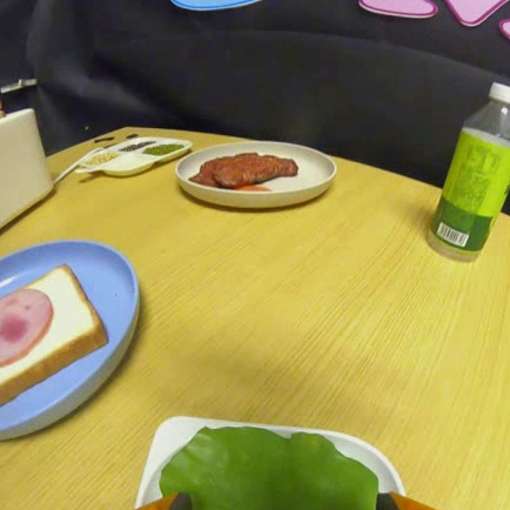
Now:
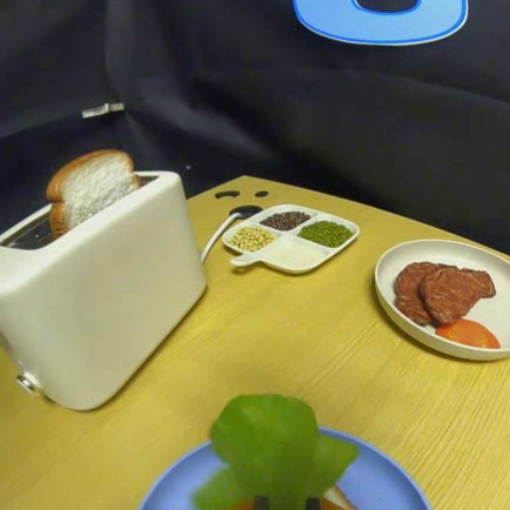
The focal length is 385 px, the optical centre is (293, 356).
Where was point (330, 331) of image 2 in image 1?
[133, 205]
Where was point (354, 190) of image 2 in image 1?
[210, 127]
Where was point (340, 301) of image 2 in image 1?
[151, 187]
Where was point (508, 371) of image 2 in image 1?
[285, 218]
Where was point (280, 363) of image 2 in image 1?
[84, 227]
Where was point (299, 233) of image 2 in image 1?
[140, 151]
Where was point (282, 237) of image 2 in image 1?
[125, 155]
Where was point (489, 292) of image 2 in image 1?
[289, 171]
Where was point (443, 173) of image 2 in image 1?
[276, 96]
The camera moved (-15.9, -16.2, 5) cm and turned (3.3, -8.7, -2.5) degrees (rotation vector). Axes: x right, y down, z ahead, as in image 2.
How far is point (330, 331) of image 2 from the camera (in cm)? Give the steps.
Match in image 1: (133, 205)
Lens distortion: too large to triangulate
Depth by eye ~ 39.1 cm
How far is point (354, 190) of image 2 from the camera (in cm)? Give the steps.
Match in image 1: (210, 127)
Lens distortion: too large to triangulate
Depth by eye ~ 63.4 cm
